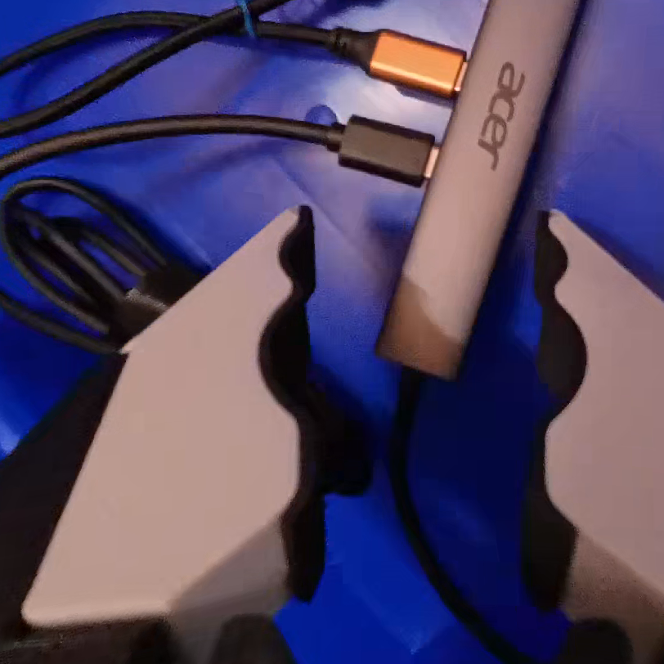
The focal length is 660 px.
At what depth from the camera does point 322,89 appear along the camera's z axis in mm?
176

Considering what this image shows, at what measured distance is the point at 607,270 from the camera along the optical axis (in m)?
0.107

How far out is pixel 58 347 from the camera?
195 mm

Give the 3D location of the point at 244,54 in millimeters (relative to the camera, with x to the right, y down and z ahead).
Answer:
(-22, -77, 180)

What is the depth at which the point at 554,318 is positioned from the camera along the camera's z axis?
101mm

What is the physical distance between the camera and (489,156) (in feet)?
0.471

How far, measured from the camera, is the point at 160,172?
0.648ft

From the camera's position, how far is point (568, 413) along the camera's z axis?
0.081 m

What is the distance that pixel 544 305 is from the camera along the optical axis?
10.0 centimetres

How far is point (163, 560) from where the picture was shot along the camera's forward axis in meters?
0.072
